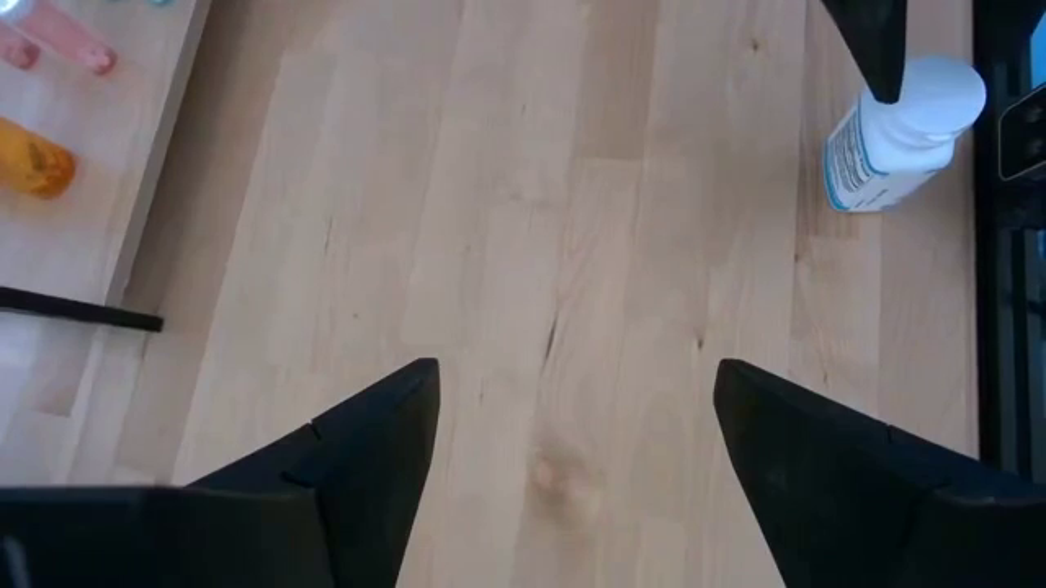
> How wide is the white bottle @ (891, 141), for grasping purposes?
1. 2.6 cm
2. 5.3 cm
2
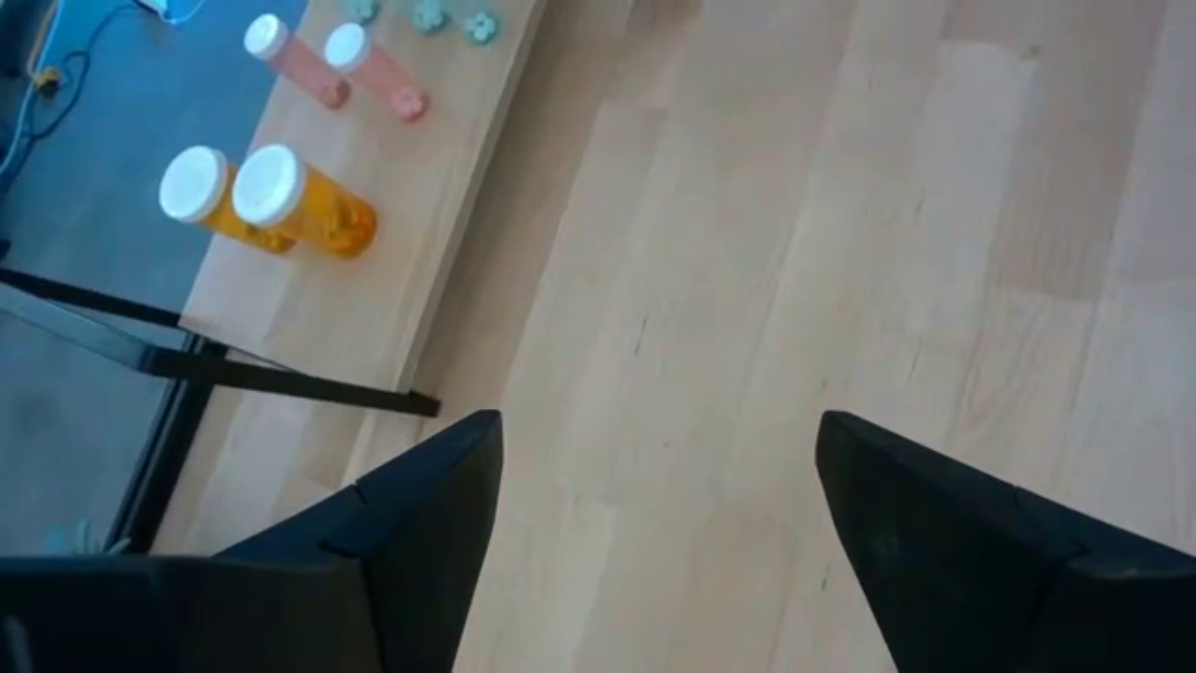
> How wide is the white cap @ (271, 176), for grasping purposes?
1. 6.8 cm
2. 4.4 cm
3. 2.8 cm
2
